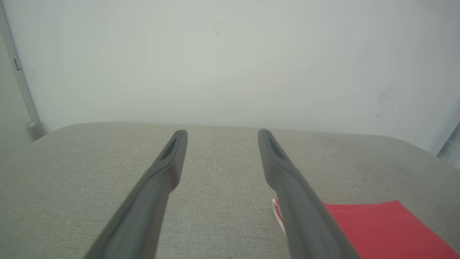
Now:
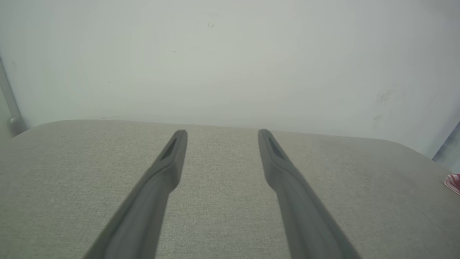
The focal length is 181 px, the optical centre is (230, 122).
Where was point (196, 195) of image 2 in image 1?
[207, 185]
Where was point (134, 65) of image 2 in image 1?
[144, 71]
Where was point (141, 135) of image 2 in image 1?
[154, 134]
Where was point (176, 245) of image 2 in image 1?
[192, 225]
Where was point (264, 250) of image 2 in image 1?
[269, 229]
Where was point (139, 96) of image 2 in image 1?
[149, 100]
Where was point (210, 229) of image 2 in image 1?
[221, 212]
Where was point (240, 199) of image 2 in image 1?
[247, 188]
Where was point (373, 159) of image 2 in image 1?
[372, 153]
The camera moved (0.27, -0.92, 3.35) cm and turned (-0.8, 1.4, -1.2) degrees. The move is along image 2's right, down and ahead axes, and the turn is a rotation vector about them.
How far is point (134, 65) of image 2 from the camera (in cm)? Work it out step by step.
In image 1: (144, 71)
Lens distortion: small
Corrected for the turn = (144, 71) rotated by (0.8, -1.4, 1.2) degrees = (139, 66)
Parallax in x = 139 - 134 = 5 px, too small to triangulate
Depth ≈ 57.2 cm
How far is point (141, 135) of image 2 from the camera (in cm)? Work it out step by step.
In image 1: (154, 134)
Lens distortion: small
Corrected for the turn = (154, 134) rotated by (0.8, -1.4, 1.2) degrees = (149, 130)
Parallax in x = 149 - 141 = 8 px, too small to triangulate
Depth ≈ 39.0 cm
